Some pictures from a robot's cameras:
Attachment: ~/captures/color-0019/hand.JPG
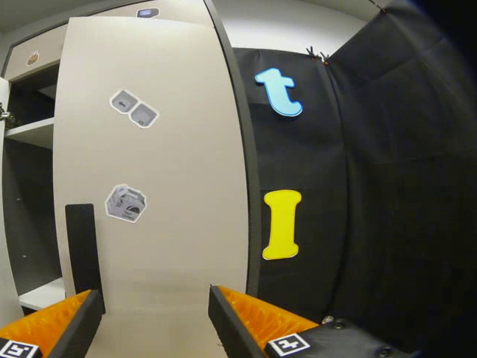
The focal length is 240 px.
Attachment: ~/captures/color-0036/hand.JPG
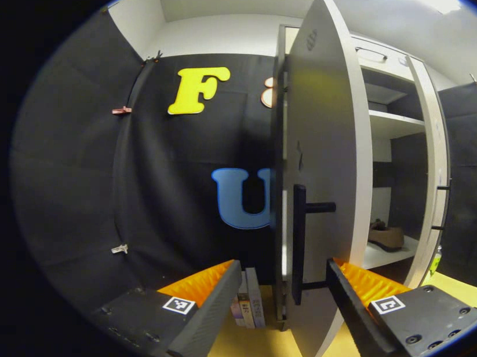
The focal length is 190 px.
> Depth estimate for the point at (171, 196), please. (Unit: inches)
I'd estimate 34.3 inches.
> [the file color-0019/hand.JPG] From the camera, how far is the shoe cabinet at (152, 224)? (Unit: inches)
Somewhere near 11.7 inches.
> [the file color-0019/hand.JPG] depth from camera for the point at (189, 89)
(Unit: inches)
It's roughly 13.1 inches from the lens.
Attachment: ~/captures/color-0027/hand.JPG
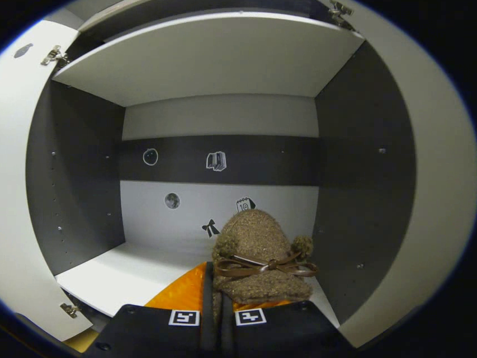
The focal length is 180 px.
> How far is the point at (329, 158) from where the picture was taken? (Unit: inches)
The camera is 12.5 inches from the point at (329, 158).
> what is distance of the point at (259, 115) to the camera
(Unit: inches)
Close to 14.7 inches.
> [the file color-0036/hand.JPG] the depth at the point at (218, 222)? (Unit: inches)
The point at (218, 222) sits about 36.1 inches away.
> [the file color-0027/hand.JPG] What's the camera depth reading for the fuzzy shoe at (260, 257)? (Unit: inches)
Roughly 4.7 inches.
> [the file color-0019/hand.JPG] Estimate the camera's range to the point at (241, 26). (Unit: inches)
The point at (241, 26) sits about 50.7 inches away.
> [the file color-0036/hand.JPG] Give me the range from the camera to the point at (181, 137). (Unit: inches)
The point at (181, 137) sits about 34.2 inches away.
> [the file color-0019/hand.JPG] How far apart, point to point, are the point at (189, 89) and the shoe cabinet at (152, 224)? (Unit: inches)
About 9.1 inches, straight-line.
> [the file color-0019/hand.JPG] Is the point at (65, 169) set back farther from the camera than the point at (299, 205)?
No
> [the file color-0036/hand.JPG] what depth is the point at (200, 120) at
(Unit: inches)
Roughly 34.5 inches from the viewpoint.
